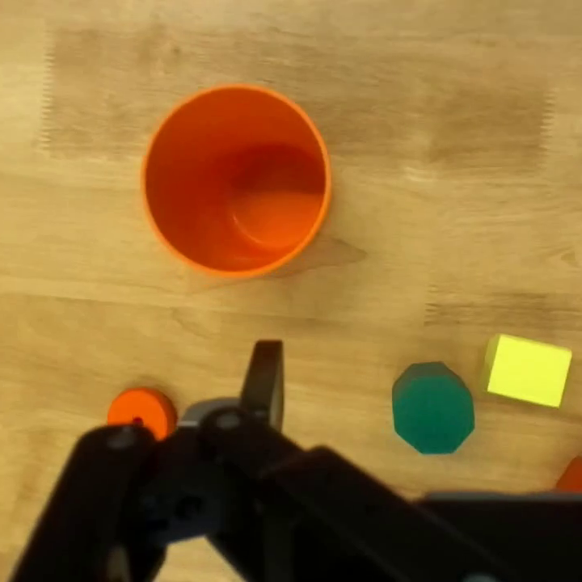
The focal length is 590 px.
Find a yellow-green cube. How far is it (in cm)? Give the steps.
Location: (526, 364)
Endpoints: (486, 360), (566, 379)
Apparent size = √((566 - 486)² + (379 - 360)²) = 82 px
Physical size ≈ 3.7 cm
Distance = focal length × physical size / apparent size = 590 × 3.7 / 82 = 26.6 cm
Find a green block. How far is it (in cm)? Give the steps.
Location: (433, 405)
Endpoints: (393, 410), (473, 406)
Apparent size = √((473 - 393)² + (410 - 406)²) = 80 px
Physical size ≈ 3.6 cm
Distance = focal length × physical size / apparent size = 590 × 3.6 / 80 = 26.6 cm
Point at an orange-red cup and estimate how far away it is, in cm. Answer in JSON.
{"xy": [235, 172], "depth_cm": 31.4}
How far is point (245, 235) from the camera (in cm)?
31.7
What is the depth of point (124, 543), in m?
0.086
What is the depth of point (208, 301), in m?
0.325
